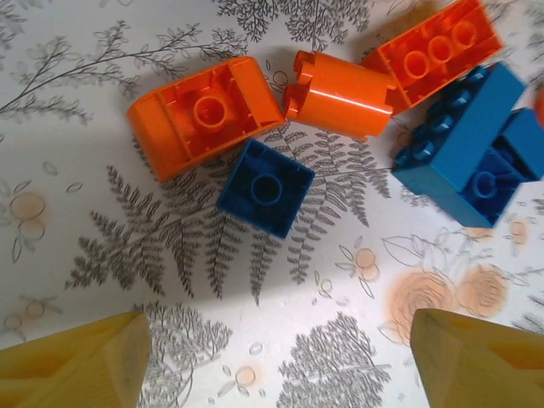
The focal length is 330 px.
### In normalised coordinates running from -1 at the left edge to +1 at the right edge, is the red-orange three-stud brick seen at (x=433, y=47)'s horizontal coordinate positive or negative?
positive

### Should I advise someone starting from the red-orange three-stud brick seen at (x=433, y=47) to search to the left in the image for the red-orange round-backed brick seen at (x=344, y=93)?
yes

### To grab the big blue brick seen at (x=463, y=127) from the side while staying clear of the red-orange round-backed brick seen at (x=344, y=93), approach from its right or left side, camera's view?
right

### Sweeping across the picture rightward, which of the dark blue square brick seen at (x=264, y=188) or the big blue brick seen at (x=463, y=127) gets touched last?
the big blue brick

